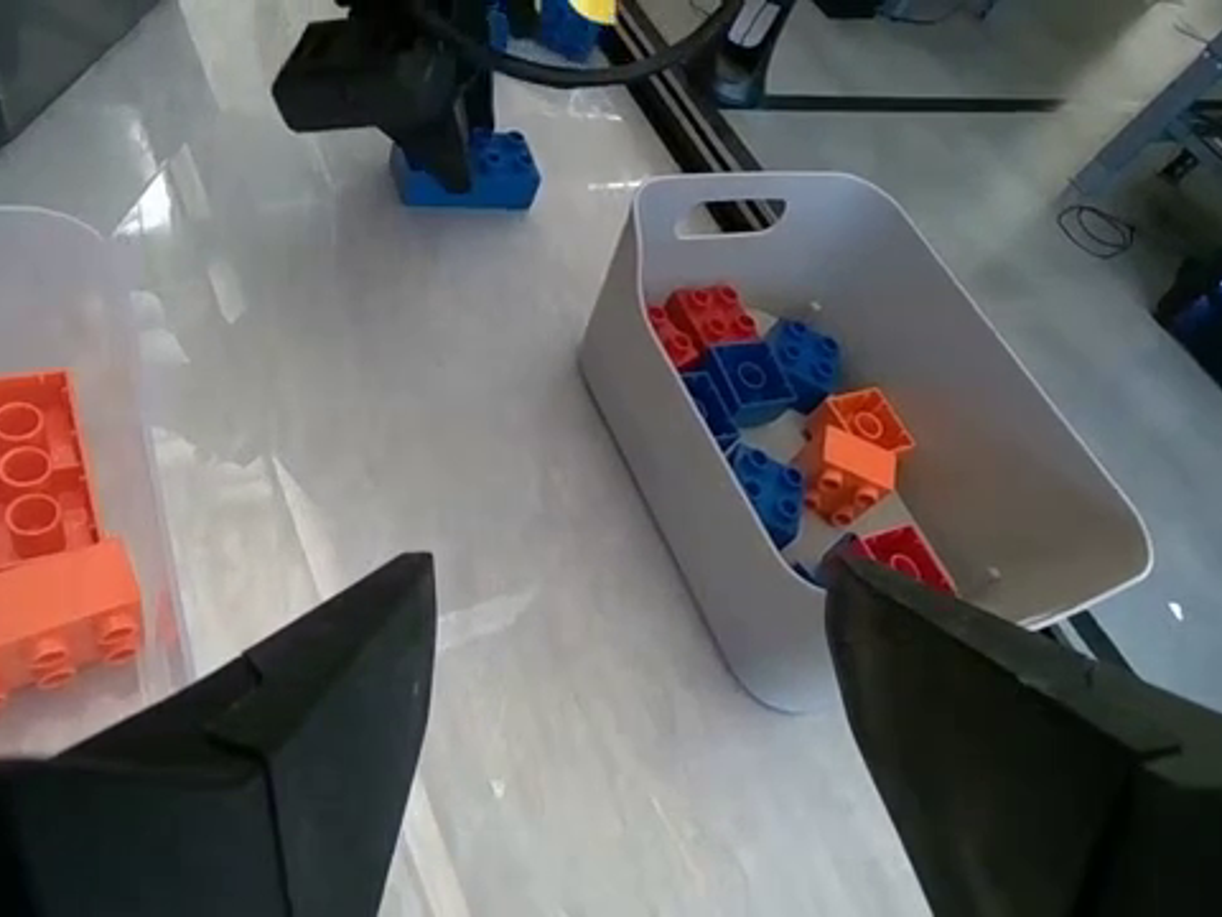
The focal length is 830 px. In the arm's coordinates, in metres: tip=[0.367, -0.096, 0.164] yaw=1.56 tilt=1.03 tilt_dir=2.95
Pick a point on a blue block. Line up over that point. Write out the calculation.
Blue block: pixel (742, 365)
Going straight down, the gripper lands at: (417, 855)
Gap right in the picture ≈ 0.114 m
Gap up in the picture ≈ 0.192 m
Picture right, in the arm's axes = (cos(yaw), sin(yaw)) = (cos(1.56), sin(1.56)) = (0.011, 1.000)
Picture up, in the arm's axes = (-sin(yaw), cos(yaw)) = (-1.000, 0.011)
Move = gap right * picture right + gap up * picture up = 0.114 * (0.011, 1.000) + 0.192 * (-1.000, 0.011) = (-0.191, 0.116) m
Goal = tip + move = (0.367, -0.096) + (-0.191, 0.116) = (0.176, 0.020) m
Distance to move = sqrt((-0.191)^2 + 0.116^2) = 0.223 m
Lined up before the move (within 0.02 m)? 0.223 >= 0.02, so no
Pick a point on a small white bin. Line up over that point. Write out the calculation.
Small white bin: pixel (1032, 523)
Going straight down, the gripper lands at: (417, 855)
Gap right in the picture ≈ 0.220 m
Gap up in the picture ≈ 0.122 m
Picture right, in the arm's axes = (cos(yaw), sin(yaw)) = (cos(1.56), sin(1.56)) = (0.011, 1.000)
Picture up, in the arm's axes = (-sin(yaw), cos(yaw)) = (-1.000, 0.011)
Move = gap right * picture right + gap up * picture up = 0.220 * (0.011, 1.000) + 0.122 * (-1.000, 0.011) = (-0.120, 0.221) m
Goal = tip + move = (0.367, -0.096) + (-0.120, 0.221) = (0.247, 0.125) m
Distance to move = sqrt((-0.120)^2 + 0.221^2) = 0.251 m
Lined up before the move (within 0.02 m)? 0.251 >= 0.02, so no
